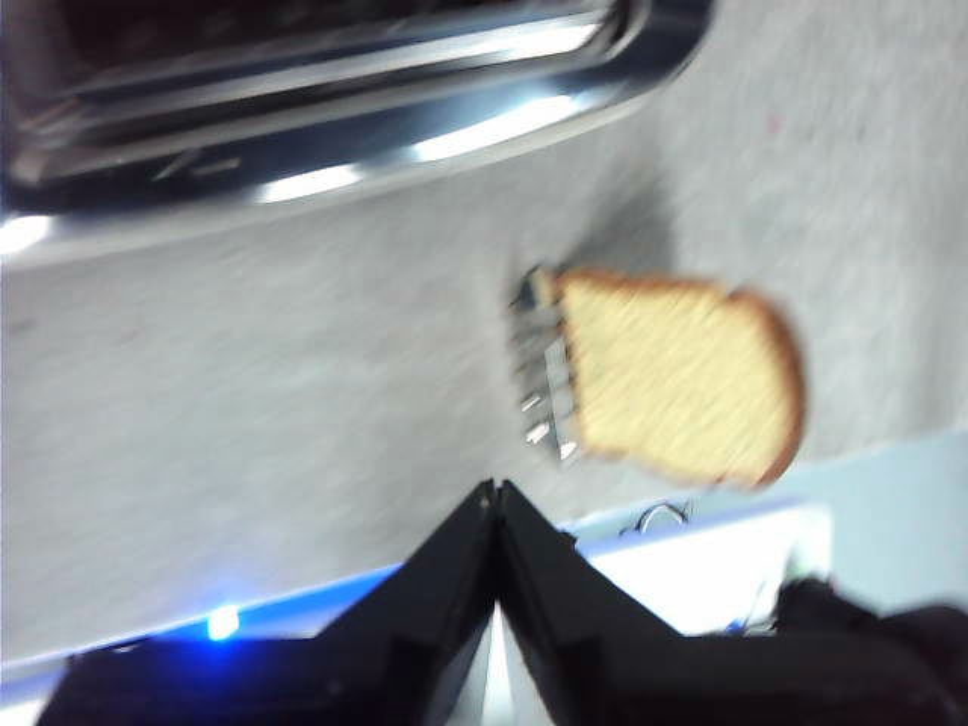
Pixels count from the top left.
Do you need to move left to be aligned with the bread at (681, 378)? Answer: No
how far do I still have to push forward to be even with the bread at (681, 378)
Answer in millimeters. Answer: Around 219 millimeters
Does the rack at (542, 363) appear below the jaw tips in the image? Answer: No
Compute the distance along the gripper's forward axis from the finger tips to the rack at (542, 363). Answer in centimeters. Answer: Around 27.7 centimeters
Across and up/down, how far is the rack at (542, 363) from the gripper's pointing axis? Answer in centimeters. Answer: Right by 2.9 centimeters / down by 7.5 centimeters
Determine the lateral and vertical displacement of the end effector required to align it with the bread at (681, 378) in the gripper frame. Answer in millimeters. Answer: Right by 97 millimeters / down by 61 millimeters
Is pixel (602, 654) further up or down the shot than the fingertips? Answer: Down
